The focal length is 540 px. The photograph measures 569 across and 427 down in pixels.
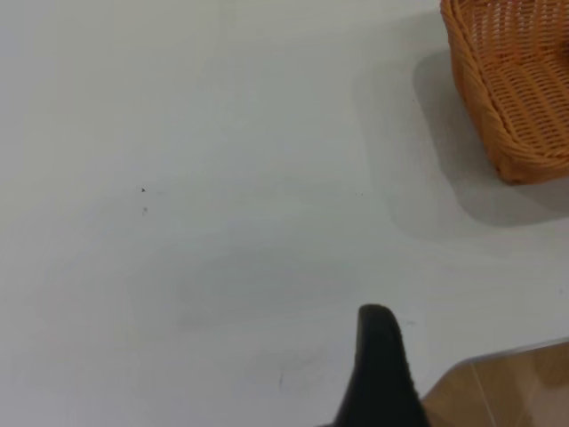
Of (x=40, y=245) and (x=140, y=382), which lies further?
(x=40, y=245)

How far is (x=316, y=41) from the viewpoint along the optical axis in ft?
1.90

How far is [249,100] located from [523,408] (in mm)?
859

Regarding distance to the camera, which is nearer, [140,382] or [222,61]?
[140,382]

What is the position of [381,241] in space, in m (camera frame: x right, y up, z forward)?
(0.079, -0.019, 0.469)

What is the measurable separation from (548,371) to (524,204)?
0.75m

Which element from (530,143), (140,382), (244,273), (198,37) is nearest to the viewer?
(140,382)

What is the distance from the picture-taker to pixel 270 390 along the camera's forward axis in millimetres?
416

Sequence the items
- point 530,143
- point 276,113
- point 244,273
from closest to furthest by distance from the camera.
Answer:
point 244,273 < point 530,143 < point 276,113

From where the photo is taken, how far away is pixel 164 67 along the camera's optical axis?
22.32 inches

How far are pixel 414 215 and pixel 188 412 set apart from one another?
247mm

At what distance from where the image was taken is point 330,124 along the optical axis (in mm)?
528

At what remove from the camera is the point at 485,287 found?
448mm

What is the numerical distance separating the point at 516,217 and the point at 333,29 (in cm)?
27.3

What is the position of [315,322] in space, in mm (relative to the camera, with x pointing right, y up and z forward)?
(20, -83, 438)

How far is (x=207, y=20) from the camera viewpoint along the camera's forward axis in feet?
1.95

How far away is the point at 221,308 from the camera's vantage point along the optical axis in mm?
447

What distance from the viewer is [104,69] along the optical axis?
22.32 inches

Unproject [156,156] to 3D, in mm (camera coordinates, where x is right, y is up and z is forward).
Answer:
(-128, 61, 517)

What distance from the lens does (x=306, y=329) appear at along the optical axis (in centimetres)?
43.6

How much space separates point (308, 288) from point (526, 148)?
0.647ft

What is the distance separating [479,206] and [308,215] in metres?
0.15

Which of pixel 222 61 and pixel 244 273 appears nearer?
pixel 244 273
